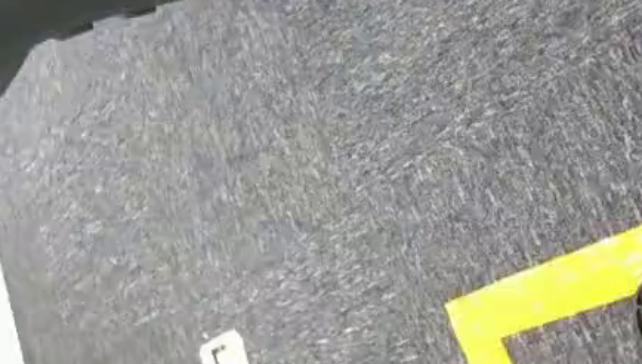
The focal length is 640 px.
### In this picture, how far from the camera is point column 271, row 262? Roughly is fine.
Roughly 74 centimetres from the viewpoint.

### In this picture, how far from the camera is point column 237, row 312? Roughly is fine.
Roughly 80 centimetres from the viewpoint.

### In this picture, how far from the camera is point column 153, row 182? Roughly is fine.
Roughly 89 centimetres from the viewpoint.

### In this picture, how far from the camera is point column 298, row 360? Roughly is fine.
Roughly 73 centimetres from the viewpoint.

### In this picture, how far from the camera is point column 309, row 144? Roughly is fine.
Roughly 68 centimetres from the viewpoint.

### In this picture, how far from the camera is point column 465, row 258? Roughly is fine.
Roughly 55 centimetres from the viewpoint.

